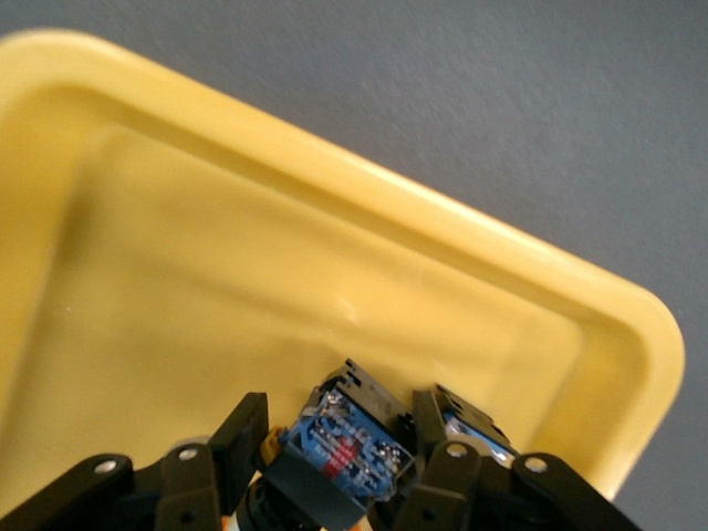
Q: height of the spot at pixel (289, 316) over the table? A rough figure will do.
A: 0cm
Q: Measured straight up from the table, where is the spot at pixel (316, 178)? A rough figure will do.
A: 3cm
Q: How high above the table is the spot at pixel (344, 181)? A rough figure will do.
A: 3cm
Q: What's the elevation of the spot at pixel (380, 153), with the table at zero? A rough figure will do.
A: 0cm
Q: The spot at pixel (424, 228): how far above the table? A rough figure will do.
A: 3cm
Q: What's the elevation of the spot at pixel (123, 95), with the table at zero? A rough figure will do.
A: 3cm
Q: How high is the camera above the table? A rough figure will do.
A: 17cm
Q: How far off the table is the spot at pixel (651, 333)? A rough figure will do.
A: 3cm
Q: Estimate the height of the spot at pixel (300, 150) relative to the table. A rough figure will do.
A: 3cm
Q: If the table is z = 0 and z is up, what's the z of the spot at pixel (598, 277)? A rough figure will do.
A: 3cm
